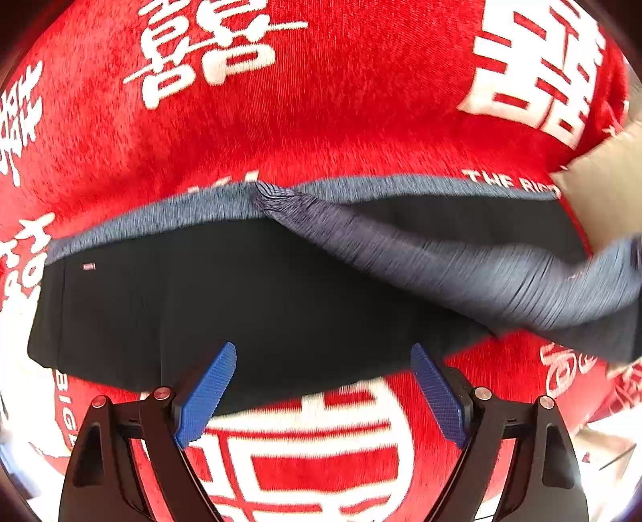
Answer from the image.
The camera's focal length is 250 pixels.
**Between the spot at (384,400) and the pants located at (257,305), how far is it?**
Close to 4.5 inches.

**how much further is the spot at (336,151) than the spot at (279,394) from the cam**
My estimate is 3.4 inches.

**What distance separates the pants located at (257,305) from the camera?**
Its depth is about 7.0 inches.

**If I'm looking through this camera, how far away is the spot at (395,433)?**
Close to 5.9 inches.

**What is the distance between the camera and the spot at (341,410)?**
6.1 inches, roughly.

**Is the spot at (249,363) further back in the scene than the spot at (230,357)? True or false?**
True

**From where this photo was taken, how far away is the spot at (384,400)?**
About 6.1 inches from the camera.

